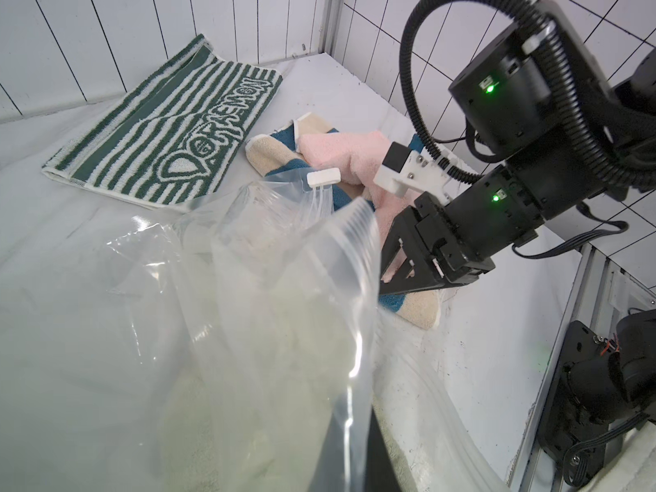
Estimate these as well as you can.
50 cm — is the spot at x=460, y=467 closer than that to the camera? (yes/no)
yes
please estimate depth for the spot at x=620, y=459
It's about 28.9 cm away.
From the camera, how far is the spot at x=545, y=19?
About 12.0 cm.
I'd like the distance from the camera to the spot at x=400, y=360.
Approximately 31.2 cm.
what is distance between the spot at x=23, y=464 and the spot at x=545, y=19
Best guess: 40.9 cm.
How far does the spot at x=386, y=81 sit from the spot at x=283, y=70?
The distance is about 23.2 cm.
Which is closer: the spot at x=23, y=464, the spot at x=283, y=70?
The spot at x=23, y=464 is in front.
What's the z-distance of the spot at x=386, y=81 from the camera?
It's 62.5 cm away.
